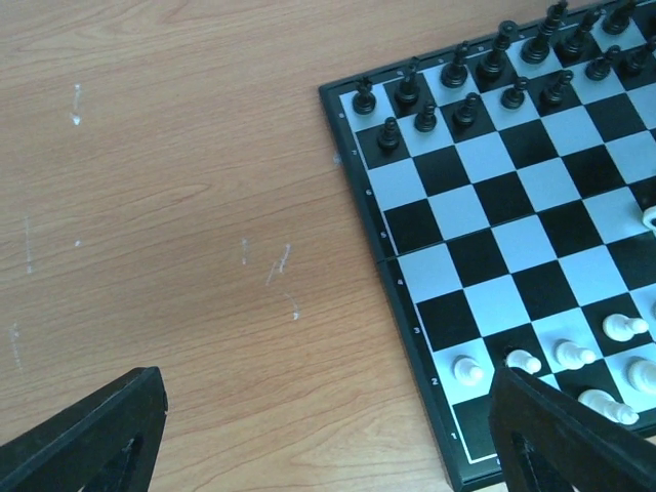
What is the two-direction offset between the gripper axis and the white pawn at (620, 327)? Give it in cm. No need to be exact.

right by 17 cm / down by 7 cm

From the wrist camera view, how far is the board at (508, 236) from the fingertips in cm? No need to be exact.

about 21 cm

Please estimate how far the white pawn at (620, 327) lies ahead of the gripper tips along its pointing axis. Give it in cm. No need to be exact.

about 12 cm

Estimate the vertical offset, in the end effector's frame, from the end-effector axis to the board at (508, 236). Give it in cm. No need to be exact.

down by 3 cm

